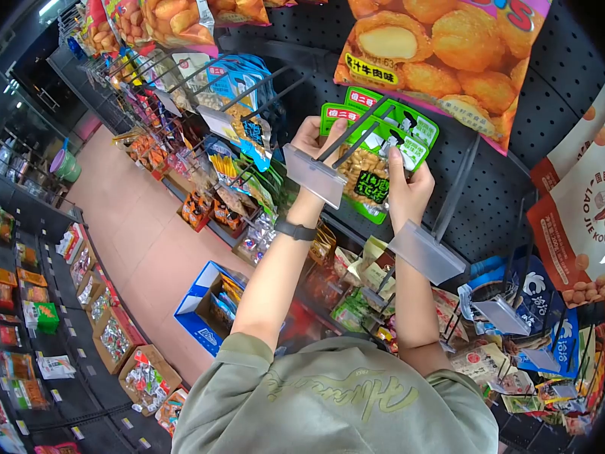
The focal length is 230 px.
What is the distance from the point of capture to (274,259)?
0.976 ft

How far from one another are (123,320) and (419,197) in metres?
1.68

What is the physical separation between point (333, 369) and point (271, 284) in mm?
151

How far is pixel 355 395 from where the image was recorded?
225mm

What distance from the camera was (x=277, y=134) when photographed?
0.42 metres

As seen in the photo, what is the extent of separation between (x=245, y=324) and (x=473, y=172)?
416 mm

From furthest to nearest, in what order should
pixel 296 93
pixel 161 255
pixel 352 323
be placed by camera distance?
pixel 161 255 → pixel 352 323 → pixel 296 93

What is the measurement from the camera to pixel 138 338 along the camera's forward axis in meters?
1.07

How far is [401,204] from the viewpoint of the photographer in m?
0.27

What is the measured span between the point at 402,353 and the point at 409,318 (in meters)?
0.07

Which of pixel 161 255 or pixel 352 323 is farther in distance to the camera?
pixel 161 255

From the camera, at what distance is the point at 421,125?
0.25 m

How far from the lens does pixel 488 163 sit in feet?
0.82

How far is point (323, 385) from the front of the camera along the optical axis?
24.2 cm

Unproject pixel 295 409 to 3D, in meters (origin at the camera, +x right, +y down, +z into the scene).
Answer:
(-0.005, 0.192, 0.188)

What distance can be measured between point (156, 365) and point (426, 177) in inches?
58.11

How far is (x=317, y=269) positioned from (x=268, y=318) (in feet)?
2.77

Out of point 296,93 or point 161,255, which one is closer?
point 296,93

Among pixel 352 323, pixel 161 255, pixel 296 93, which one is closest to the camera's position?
pixel 296 93

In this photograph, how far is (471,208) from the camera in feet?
1.14

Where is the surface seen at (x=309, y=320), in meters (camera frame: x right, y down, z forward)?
(0.038, 0.495, 1.159)

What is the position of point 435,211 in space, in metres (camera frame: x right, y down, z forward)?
(0.272, -0.034, 0.420)
